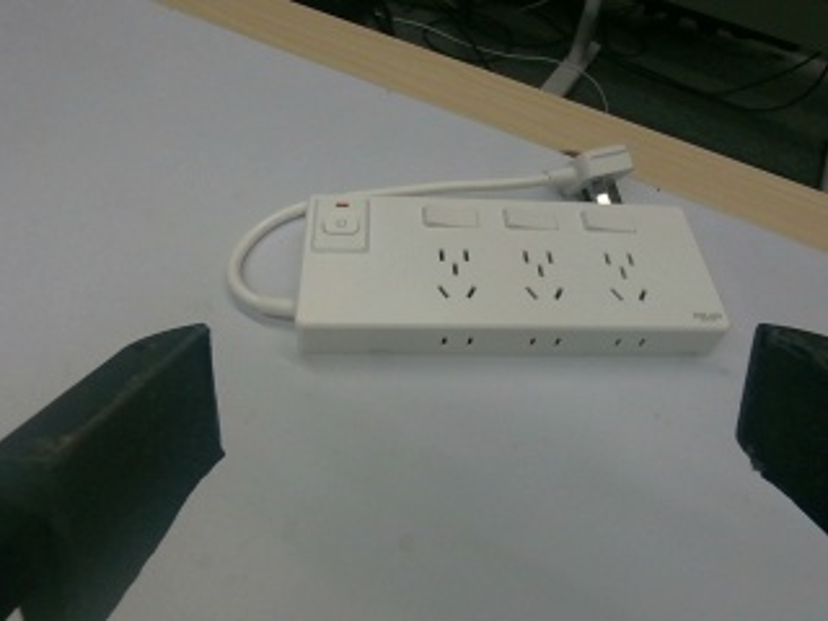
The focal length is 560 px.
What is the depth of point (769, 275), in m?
0.333
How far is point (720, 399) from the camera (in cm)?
28.0
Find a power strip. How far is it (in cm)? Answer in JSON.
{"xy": [505, 275], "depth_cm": 28.4}
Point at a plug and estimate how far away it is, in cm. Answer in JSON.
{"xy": [591, 169], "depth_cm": 32.5}
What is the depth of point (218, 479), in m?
0.237
